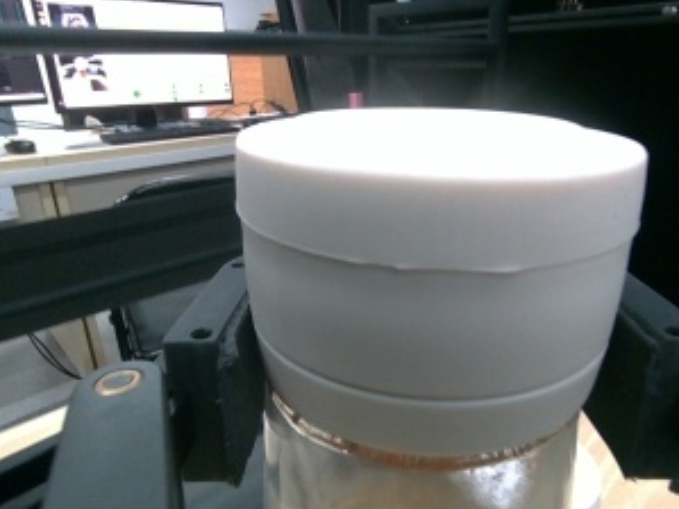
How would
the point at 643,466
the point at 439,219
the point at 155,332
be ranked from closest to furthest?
the point at 439,219
the point at 643,466
the point at 155,332

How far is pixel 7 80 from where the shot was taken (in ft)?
5.16

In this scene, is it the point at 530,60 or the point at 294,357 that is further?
the point at 530,60

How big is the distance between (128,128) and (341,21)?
0.85 metres

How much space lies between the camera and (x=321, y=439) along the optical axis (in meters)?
0.07

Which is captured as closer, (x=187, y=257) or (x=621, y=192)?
(x=621, y=192)

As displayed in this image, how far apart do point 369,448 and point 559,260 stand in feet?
0.12

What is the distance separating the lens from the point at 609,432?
0.08 meters

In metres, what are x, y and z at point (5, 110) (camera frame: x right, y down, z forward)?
(-1.061, -0.460, 1.626)

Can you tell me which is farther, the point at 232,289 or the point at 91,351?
the point at 91,351

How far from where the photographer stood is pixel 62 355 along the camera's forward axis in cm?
155.2

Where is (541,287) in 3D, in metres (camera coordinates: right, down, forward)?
(0.025, 0.004, 0.059)

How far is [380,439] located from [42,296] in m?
0.29

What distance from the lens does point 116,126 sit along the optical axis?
72.53 inches

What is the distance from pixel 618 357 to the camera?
7.9 centimetres

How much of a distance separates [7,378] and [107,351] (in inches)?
12.10

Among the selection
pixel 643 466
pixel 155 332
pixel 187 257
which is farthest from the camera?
pixel 155 332

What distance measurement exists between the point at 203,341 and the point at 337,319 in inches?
0.92

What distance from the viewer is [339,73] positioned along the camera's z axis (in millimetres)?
1576

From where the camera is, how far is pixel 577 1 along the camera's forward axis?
110.4 centimetres

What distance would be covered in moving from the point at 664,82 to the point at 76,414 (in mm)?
1244

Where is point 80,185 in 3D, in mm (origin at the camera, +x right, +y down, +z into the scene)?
(-735, -198, 1446)

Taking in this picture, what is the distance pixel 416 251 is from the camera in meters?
0.06
